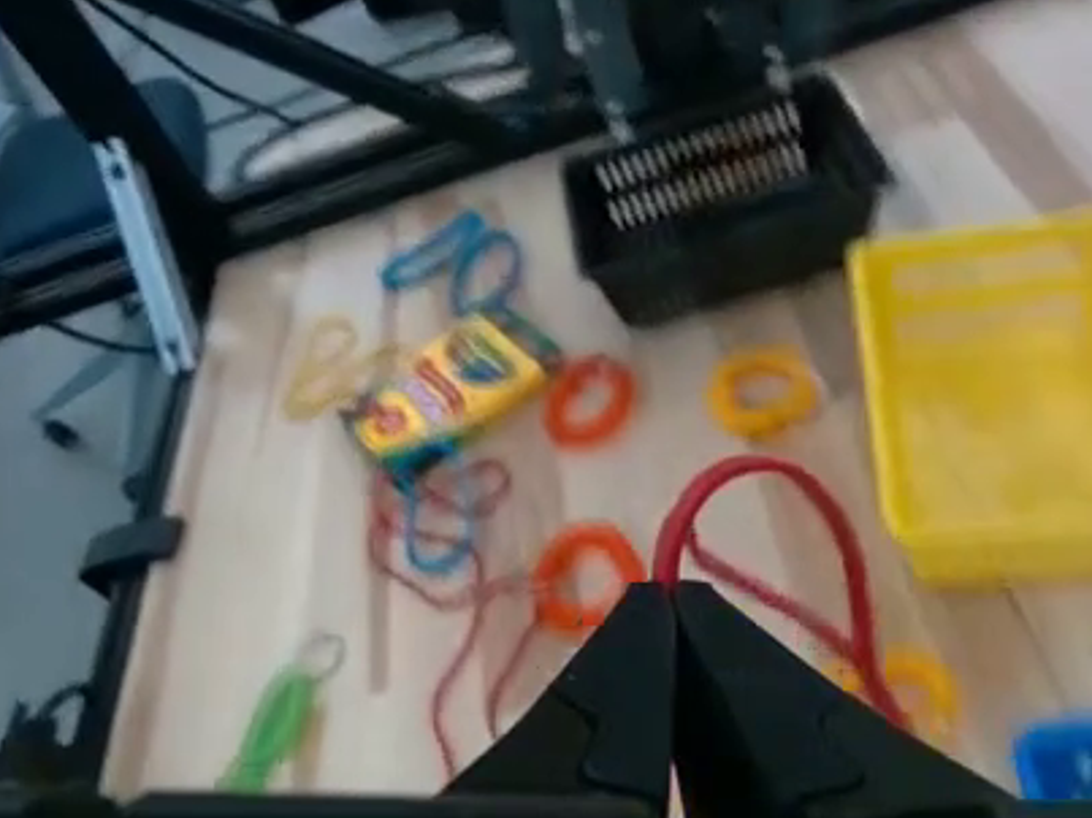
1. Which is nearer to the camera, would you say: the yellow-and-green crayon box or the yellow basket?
the yellow basket
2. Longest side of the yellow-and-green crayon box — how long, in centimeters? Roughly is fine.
12 cm
